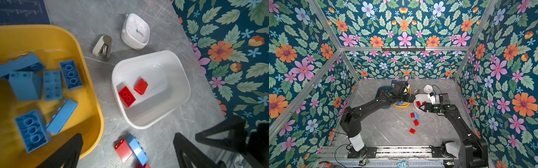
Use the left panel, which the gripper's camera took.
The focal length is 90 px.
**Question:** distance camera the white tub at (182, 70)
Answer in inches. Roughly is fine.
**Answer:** 12

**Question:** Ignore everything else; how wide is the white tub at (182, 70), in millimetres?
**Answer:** 165

